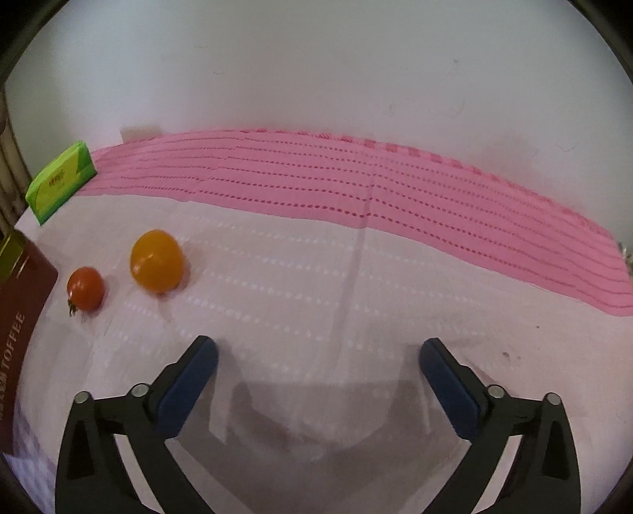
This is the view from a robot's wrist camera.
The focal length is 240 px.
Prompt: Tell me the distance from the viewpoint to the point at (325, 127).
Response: 248 mm.

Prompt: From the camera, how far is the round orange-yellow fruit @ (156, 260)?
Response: 111 mm.

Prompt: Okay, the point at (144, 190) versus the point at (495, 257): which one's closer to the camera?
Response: The point at (495, 257).

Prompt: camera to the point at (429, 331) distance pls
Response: 118 mm.

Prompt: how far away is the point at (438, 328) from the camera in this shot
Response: 119 mm.

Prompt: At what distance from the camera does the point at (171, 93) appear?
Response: 228 mm.

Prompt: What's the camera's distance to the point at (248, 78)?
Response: 212 mm.

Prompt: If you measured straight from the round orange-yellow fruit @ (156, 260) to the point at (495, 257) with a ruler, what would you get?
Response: 228 mm.

